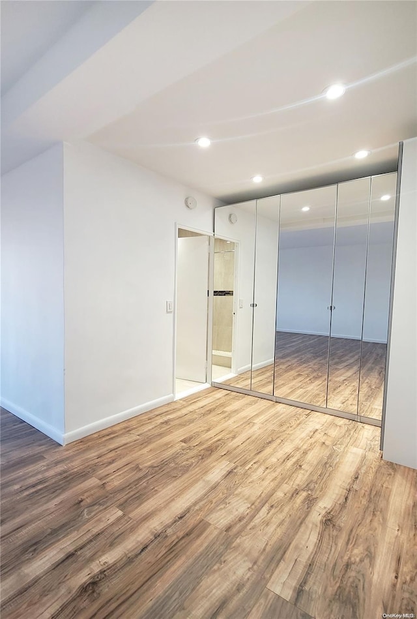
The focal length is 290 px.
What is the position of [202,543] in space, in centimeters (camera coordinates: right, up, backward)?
(-3, -128, -160)

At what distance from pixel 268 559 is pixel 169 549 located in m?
0.53

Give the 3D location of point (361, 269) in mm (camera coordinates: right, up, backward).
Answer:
(1635, 432, -3121)

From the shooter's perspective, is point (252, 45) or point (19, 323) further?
point (19, 323)

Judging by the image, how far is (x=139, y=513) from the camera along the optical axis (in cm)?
181

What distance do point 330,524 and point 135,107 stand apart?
2952mm

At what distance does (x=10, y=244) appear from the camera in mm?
3189

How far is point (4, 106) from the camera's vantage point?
7.25ft

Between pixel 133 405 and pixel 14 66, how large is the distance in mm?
2990

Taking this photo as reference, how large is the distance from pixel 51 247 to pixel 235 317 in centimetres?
254

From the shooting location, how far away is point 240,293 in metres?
4.21

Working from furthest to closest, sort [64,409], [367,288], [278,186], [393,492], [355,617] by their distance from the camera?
1. [278,186]
2. [367,288]
3. [64,409]
4. [393,492]
5. [355,617]

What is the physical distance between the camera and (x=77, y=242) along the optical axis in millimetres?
2623

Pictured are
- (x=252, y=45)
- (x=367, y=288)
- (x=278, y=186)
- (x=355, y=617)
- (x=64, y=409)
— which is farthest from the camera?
(x=278, y=186)

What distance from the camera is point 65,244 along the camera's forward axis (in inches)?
100

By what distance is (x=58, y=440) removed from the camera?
2658 mm

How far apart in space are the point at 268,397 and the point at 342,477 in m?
1.62

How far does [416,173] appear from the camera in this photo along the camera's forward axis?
90.2 inches

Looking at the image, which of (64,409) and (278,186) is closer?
(64,409)

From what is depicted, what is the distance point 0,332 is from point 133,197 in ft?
7.32

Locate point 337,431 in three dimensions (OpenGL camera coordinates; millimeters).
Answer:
(1305, -1235, -2957)

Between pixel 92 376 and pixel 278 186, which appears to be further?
pixel 278 186

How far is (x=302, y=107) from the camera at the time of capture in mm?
2068
